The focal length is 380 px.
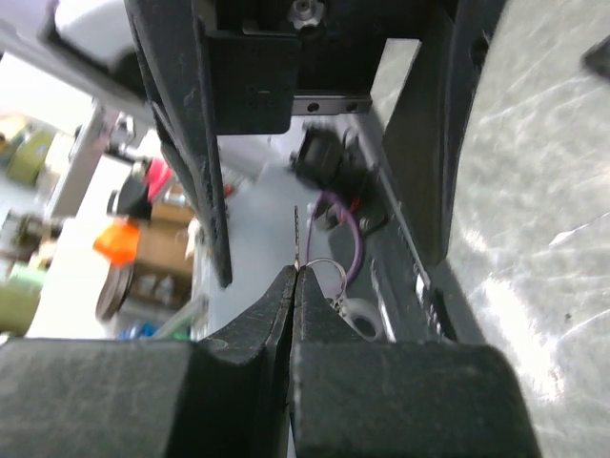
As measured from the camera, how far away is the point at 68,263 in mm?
2243

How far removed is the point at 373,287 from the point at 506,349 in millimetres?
190

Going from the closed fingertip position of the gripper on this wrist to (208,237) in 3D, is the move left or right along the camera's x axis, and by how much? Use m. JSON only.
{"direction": "left", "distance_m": 0.030}

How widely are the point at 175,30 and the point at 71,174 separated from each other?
0.858 m

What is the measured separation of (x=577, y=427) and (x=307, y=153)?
1.365ft

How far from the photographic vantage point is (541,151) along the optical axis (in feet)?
1.392

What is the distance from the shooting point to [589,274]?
348 mm

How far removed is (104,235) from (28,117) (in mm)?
1111

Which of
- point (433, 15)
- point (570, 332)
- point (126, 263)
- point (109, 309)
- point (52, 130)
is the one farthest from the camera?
point (52, 130)

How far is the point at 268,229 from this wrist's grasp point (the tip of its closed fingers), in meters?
0.652

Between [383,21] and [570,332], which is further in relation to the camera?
[570,332]

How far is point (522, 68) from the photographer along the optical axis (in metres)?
0.483

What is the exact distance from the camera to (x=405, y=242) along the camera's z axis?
1.702 ft

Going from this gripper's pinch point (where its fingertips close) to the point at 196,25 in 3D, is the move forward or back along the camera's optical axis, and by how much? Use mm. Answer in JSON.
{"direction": "back", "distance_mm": 36}

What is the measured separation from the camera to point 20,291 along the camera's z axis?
202.3 centimetres

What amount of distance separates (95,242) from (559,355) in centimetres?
238.0

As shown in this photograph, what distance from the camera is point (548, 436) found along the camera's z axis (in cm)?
32.6

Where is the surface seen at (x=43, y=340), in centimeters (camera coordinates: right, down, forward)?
(-2.5, 1.0, 3.4)

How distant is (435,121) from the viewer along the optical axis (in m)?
0.142

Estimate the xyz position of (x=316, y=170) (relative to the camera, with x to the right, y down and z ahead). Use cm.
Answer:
(0.7, -8.0, 53.2)

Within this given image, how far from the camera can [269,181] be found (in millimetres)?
867

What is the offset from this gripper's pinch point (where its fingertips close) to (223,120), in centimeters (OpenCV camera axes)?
(-3.5, -6.6, 2.0)

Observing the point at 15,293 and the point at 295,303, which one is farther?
the point at 15,293

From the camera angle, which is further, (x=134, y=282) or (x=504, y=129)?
(x=134, y=282)

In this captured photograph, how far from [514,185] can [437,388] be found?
465 mm

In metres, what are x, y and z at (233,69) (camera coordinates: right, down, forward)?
(-0.031, -0.063, 0.150)

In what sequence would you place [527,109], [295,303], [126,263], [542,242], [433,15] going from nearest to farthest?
[295,303], [433,15], [542,242], [527,109], [126,263]
